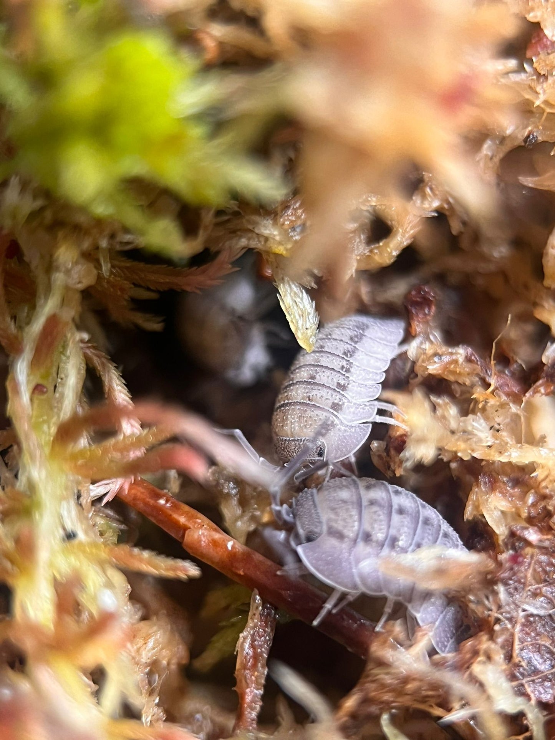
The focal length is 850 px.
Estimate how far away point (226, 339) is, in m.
0.045
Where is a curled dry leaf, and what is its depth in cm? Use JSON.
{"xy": [253, 663], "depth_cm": 3.8}
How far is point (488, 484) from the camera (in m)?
0.039
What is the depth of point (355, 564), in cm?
4.2
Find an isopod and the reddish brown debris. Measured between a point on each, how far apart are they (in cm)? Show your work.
Isopod: pixel (367, 538), depth: about 4.3 cm
Reddish brown debris: pixel (246, 565), depth: about 3.9 cm
Gap across the image: about 0.6 cm
Depth gap = 4.3 - 3.9 = 0.4 cm
Distance = sqrt(gap across the image^2 + depth gap^2) = sqrt(0.6^2 + 0.4^2) = 0.7 cm
